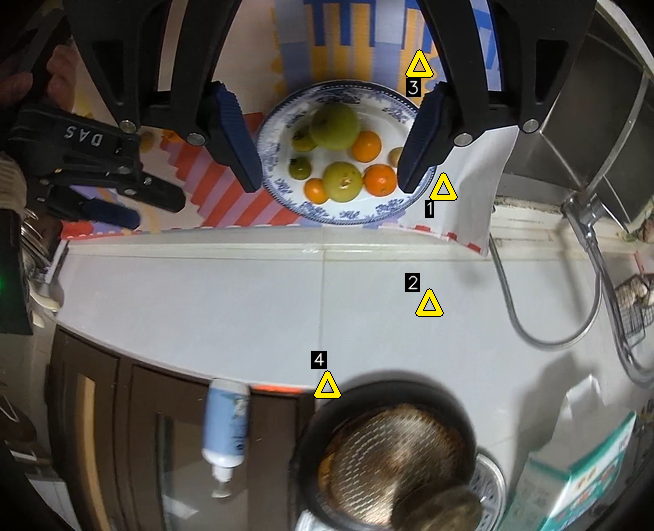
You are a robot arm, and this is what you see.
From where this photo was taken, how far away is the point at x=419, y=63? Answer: 17.8cm
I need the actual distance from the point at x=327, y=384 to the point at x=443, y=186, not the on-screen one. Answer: 30.7cm
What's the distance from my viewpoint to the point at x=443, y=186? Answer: 32.1cm
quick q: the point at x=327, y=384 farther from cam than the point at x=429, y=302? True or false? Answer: false
